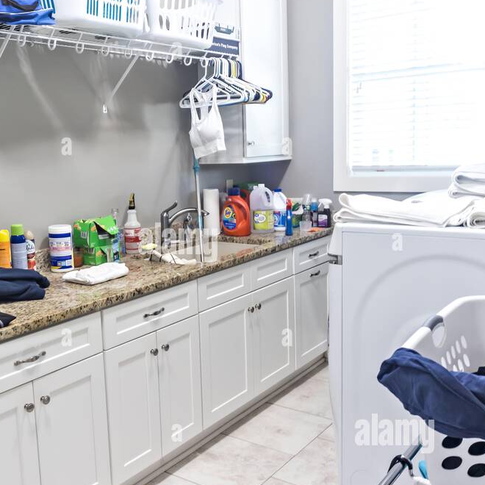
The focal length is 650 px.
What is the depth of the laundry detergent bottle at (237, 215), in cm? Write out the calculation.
Opposite edges: (235, 186), (235, 237)
Actual size ≈ 29.3 cm
Size in pixels = 237 − 186 = 51 px
Depth = focal length × actual size / size in pixels = 650 × 29.3 / 51 = 373.4 cm
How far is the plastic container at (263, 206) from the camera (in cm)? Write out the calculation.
Opposite edges: (260, 184), (263, 234)
Actual size ≈ 29.3 cm
Size in pixels = √((263 − 260)² + (234 − 184)²) = 50 px
Depth = focal length × actual size / size in pixels = 650 × 29.3 / 50 = 380.9 cm
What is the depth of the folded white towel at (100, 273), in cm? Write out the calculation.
Opposite edges: (64, 281), (128, 268)
Actual size ≈ 26.2 cm
Size in pixels = √((128 − 64)² + (281 − 268)²) = 65 px
Depth = focal length × actual size / size in pixels = 650 × 26.2 / 65 = 262.0 cm
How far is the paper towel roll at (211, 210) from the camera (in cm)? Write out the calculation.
Opposite edges: (210, 188), (212, 237)
Actual size ≈ 27.5 cm
Size in pixels = √((212 − 210)² + (237 − 188)²) = 49 px
Depth = focal length × actual size / size in pixels = 650 × 27.5 / 49 = 364.8 cm
